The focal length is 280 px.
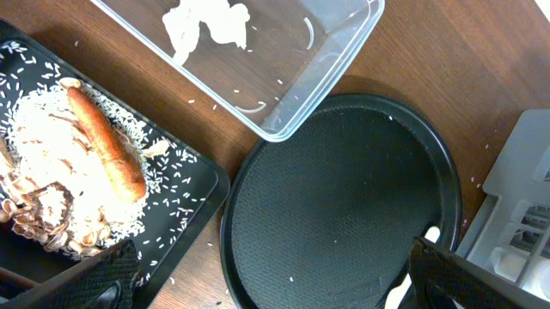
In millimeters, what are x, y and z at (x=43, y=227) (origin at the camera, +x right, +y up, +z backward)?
(-234, -73, -278)

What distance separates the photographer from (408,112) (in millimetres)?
380

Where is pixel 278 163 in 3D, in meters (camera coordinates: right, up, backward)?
(0.004, -0.011, -0.353)

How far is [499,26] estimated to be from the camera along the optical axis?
0.44m

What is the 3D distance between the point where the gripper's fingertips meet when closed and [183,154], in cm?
25.0

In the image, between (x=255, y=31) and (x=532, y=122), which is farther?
(x=532, y=122)

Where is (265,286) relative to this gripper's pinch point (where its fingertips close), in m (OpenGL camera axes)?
(-0.012, -0.138, -0.268)

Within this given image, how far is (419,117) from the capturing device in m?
0.39

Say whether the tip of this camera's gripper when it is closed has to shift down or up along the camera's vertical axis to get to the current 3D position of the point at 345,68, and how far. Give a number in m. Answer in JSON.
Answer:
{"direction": "up", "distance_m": 0.115}

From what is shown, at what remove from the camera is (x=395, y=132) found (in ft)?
1.30

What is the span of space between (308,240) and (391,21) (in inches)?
12.75

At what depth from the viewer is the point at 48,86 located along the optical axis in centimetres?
27.5

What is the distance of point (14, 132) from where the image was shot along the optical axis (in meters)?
0.27

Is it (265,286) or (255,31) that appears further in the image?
(265,286)

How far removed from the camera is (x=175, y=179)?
320 mm

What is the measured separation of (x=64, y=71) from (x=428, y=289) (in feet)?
1.13

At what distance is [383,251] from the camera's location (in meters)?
0.41

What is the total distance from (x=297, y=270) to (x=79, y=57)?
1.172 ft

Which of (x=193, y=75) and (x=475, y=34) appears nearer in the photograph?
(x=193, y=75)

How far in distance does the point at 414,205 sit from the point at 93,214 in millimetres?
421

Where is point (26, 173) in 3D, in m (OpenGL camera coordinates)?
(-0.246, -0.019, -0.272)

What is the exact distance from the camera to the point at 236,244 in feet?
1.14

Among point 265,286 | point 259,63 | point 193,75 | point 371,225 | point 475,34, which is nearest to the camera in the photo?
point 193,75

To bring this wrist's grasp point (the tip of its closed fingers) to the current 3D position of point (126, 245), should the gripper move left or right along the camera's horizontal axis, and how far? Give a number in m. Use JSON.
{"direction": "left", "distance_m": 0.047}

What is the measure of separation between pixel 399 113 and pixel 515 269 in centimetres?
25.9

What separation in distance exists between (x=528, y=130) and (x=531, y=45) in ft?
0.48

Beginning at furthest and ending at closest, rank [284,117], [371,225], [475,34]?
[475,34] → [371,225] → [284,117]
